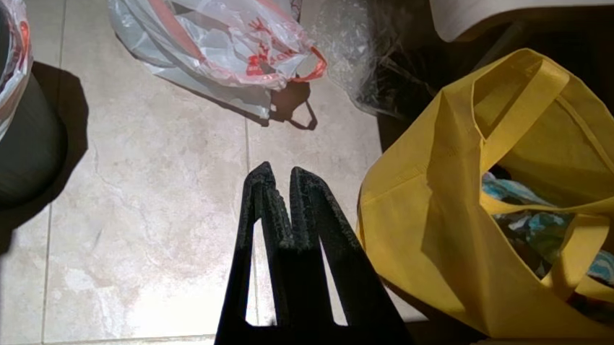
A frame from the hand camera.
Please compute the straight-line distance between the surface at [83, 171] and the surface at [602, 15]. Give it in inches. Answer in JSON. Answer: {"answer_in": 26}
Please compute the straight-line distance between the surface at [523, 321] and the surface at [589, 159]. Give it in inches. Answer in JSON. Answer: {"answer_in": 6}
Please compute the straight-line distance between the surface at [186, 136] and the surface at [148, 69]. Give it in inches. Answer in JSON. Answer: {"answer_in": 5}
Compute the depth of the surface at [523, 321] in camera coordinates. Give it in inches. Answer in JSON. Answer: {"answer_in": 18}
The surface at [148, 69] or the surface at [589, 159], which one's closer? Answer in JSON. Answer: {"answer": "surface at [589, 159]"}
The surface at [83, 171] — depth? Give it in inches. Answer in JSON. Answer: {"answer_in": 27}
